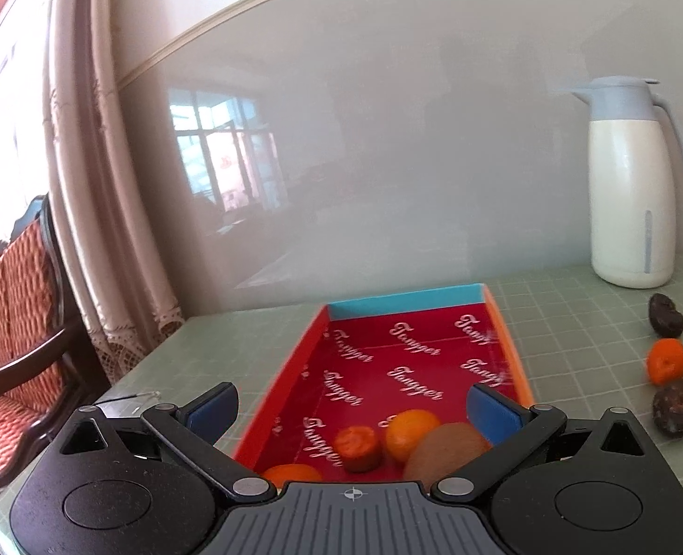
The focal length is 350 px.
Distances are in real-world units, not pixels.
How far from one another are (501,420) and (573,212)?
18.50 inches

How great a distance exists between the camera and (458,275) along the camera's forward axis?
0.521 m

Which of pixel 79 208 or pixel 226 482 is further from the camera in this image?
pixel 79 208

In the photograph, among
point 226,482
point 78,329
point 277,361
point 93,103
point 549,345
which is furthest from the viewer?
point 78,329

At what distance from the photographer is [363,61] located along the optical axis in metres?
0.455

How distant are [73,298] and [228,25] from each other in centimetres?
64.6

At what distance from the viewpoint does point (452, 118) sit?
0.450 meters

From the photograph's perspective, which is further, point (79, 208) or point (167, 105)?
point (167, 105)

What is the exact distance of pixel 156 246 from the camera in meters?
0.620

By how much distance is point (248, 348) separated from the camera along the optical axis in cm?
44.9

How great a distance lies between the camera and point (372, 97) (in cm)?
47.1

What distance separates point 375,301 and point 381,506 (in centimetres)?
31.0

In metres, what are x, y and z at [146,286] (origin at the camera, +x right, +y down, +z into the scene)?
(-0.382, 0.012, 0.611)

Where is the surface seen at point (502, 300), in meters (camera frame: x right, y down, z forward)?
(0.201, 0.027, 0.405)

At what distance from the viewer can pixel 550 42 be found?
0.360m

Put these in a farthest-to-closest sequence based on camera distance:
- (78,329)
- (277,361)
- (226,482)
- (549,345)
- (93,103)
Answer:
(78,329)
(93,103)
(277,361)
(549,345)
(226,482)

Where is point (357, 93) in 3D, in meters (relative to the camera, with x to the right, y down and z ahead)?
(0.022, -0.278, 0.475)

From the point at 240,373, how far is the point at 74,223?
0.458 m

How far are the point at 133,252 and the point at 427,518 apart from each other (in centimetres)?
69.0

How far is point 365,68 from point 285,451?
502 millimetres

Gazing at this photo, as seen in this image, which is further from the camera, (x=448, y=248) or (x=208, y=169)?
(x=208, y=169)

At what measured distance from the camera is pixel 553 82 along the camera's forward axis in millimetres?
382

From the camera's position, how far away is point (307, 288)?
1.975 ft
